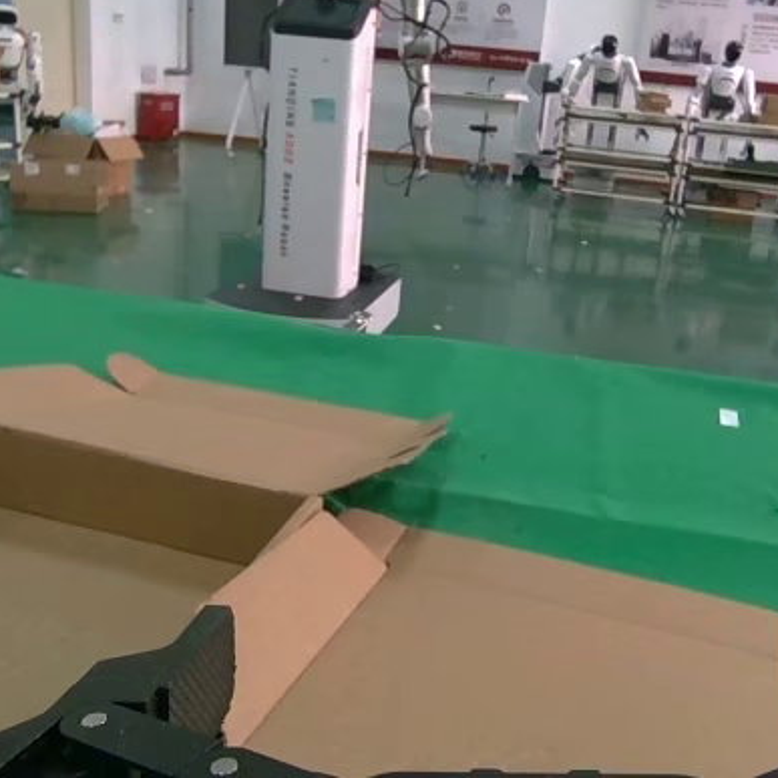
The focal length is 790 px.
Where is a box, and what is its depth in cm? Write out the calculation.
Position in the image: (73, 173)
Endpoints: (10, 169), (133, 175)
Size in pixels = sqrt((133 - 10)**2 + (175 - 169)**2) = 123 px
Physical size ~ 76.2 cm
Depth = focal length * physical size / size in pixels = 790 * 76.2 / 123 = 489.4 cm
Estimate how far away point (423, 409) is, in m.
0.67
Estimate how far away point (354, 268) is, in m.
2.74
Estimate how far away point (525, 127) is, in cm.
652.5
